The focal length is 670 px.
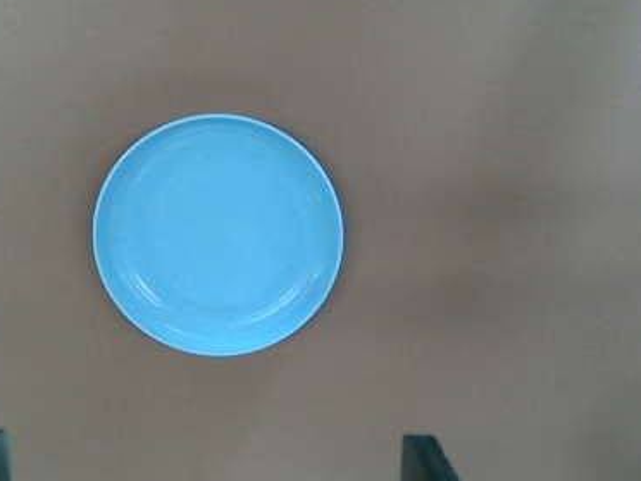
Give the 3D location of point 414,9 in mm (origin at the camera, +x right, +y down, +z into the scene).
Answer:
(72, -178, 514)

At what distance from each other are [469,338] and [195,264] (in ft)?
0.794

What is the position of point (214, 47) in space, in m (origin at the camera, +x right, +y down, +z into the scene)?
(-0.083, -0.151, 0.509)

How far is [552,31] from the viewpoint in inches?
20.78

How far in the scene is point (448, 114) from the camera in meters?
0.538

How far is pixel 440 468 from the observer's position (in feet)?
0.445

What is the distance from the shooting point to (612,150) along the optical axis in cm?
55.7

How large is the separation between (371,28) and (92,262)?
29.6 centimetres

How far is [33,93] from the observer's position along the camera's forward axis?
19.89 inches

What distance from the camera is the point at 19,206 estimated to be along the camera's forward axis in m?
0.527

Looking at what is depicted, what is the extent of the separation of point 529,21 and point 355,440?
1.245 ft

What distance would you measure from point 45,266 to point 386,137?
0.302 meters

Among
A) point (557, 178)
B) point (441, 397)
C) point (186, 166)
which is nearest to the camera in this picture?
point (186, 166)

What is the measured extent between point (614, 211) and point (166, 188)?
36.7 cm

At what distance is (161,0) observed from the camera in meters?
0.496

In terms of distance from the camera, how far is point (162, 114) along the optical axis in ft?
1.702

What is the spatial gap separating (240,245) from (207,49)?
159mm

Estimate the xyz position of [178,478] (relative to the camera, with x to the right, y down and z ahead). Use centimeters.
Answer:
(-12.9, 21.5, 60.2)

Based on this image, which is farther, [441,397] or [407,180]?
[441,397]

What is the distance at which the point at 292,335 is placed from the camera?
57.5 centimetres

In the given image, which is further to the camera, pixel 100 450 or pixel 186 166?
pixel 100 450

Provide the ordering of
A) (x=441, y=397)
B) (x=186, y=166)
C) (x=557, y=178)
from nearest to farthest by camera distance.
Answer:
(x=186, y=166), (x=557, y=178), (x=441, y=397)
